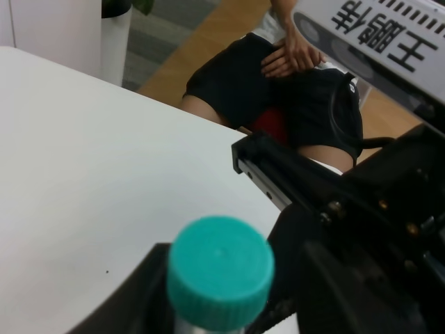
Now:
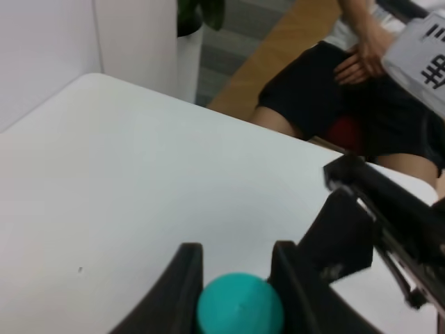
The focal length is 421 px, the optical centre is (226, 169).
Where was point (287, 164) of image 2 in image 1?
[212, 146]
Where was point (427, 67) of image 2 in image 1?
[338, 13]
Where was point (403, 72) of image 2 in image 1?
[314, 20]
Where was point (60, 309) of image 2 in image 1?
out of view
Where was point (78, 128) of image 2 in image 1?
out of view
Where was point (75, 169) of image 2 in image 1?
out of view
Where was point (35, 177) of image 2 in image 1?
out of view
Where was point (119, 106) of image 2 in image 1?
[31, 79]
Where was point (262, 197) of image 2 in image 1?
[185, 179]
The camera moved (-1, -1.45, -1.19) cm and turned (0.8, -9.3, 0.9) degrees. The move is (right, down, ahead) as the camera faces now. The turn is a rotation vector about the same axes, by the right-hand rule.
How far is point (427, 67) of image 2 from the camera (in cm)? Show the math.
Same point in image 1: (338, 13)
Lens distortion: small
With the camera's turn undone = (338, 13) rotated by (-0.8, 9.3, -0.9) degrees = (412, 8)
Shift in y = 8 − 67 = -59 px
Pixels from centre = 8 − 169 = -161 px
Depth = (focal length × move down − pixels from centre × move ahead) / shift = (421 × (-1.45) − (-161) × (-1.19)) / (-59) = (-610.45 − 191.59) / (-59) = -802.04 / (-59) = 13.6 cm
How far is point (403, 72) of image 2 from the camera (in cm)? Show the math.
Same point in image 1: (314, 20)
Lens distortion: small
With the camera's turn undone = (314, 20) rotated by (-0.8, 9.3, -0.9) degrees = (385, 18)
Shift in y = 18 − 72 = -54 px
Pixels from centre = 18 − 169 = -151 px
Depth = (focal length × move down − pixels from centre × move ahead) / shift = (421 × (-1.45) − (-151) × (-1.19)) / (-54) = (-610.45 − 179.69) / (-54) = -790.14 / (-54) = 14.6 cm
